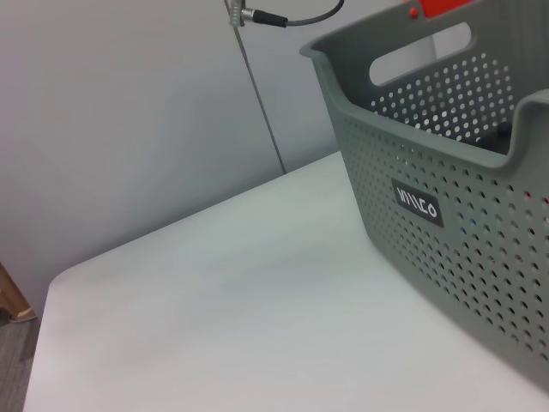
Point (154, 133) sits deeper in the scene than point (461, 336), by 312 mm.
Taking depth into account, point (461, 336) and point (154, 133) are 468 mm apart.
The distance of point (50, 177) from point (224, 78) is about 256 mm.
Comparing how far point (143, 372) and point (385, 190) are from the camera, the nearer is point (385, 190).
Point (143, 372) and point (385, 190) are 260 mm apart.
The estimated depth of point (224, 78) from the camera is 682 mm.
